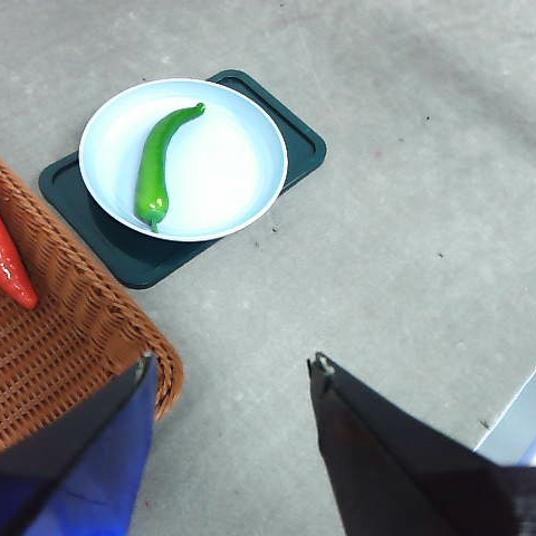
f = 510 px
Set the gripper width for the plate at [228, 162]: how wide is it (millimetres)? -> 197 mm.
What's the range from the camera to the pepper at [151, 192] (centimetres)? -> 45.8 cm.
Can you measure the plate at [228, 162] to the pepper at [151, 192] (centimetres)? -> 10.2 cm.
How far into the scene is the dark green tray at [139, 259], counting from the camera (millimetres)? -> 458 mm.
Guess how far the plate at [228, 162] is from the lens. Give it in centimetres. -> 52.2 cm.
